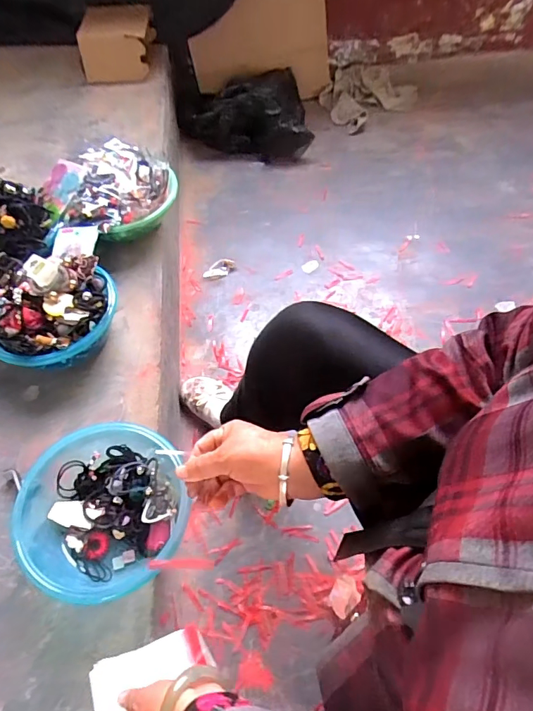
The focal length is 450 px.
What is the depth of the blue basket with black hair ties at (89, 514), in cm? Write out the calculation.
Endpoints: (101, 423), (101, 603)
Physical span ~ 24.4 cm
Apparent span = 603 - 423 = 180 px
Depth = focal length * physical span / apparent span = 450 * 24.4 / 180 = 61.0 cm
